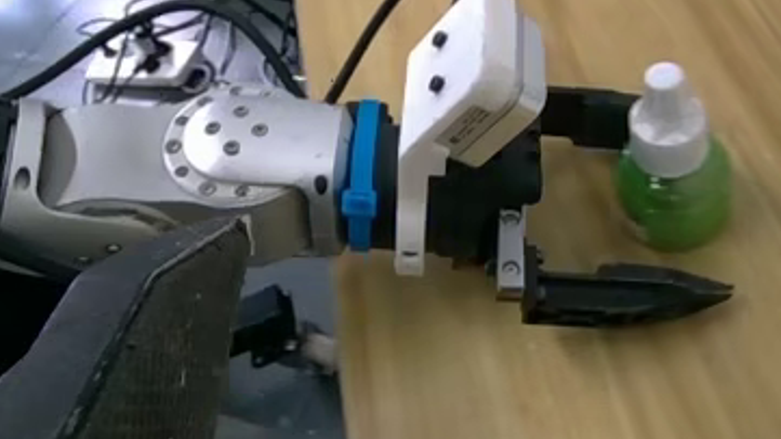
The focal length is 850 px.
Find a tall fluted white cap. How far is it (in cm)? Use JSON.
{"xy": [667, 145], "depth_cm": 30.6}
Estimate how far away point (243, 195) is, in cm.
30.0
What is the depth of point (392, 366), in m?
0.337
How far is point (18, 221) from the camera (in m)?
0.286
